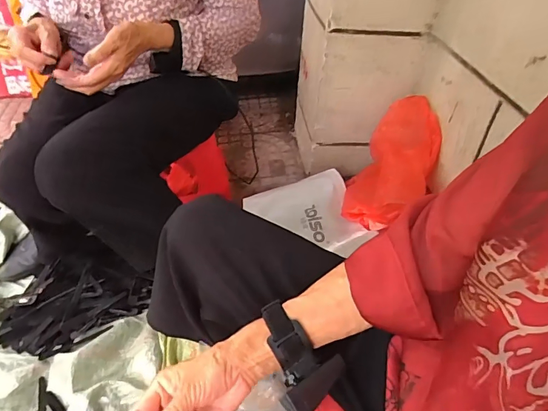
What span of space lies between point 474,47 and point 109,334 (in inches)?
34.63

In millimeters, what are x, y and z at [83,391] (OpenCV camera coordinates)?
(-333, 326, 718)

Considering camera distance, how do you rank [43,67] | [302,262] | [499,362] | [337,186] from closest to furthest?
[499,362] < [302,262] < [43,67] < [337,186]

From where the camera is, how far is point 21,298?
0.81 meters

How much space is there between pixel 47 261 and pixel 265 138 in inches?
29.12

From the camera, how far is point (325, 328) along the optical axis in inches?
15.36

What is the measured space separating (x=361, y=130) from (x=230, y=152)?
1.403 ft

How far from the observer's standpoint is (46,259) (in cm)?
83.9

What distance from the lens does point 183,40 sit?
2.278 ft

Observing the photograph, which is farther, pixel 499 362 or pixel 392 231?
pixel 392 231

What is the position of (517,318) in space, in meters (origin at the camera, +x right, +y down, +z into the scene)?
(0.160, 0.074, 0.268)

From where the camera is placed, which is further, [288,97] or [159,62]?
[288,97]

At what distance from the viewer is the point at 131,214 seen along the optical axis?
0.66 m

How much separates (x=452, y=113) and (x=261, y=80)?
0.81m

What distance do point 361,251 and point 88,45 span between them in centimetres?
62.6

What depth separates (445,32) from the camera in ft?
2.69

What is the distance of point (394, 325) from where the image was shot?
1.256 feet

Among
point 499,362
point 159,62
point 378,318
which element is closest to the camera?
point 499,362

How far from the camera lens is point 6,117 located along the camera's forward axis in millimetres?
1359

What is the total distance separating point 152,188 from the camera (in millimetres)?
711

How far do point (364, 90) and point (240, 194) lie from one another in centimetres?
43.0

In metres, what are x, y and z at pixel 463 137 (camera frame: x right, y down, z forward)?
(0.376, -0.134, 0.814)

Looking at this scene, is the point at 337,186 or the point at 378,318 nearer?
the point at 378,318
